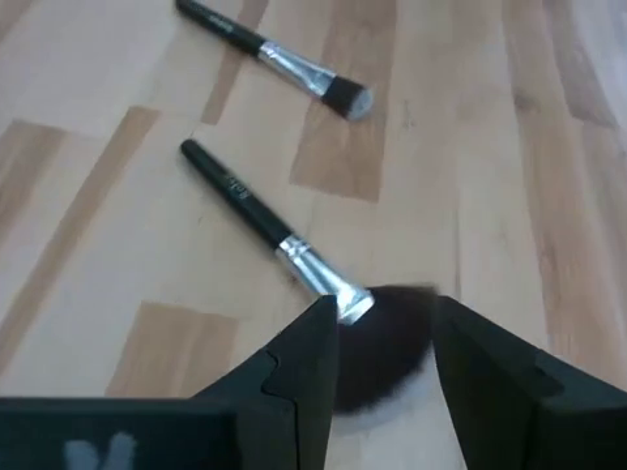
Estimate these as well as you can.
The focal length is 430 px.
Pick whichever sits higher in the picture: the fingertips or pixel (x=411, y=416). the fingertips
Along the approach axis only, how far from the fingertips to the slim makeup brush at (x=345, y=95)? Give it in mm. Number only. 153
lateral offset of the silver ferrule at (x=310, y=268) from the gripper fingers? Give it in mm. 25 to the left
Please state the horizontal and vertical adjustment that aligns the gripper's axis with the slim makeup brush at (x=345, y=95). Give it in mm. 11 to the left, 47 up
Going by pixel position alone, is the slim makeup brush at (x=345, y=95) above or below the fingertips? above
